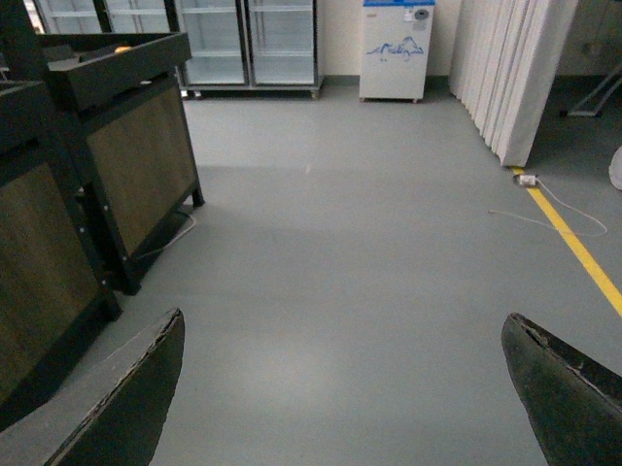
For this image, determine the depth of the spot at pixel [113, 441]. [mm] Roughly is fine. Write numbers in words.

Seventy millimetres.

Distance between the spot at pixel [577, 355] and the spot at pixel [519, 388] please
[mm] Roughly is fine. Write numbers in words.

Eighteen millimetres.

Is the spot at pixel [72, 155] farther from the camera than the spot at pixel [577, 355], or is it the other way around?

The spot at pixel [72, 155].

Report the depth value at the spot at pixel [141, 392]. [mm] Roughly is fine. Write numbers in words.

Seventy-seven millimetres.

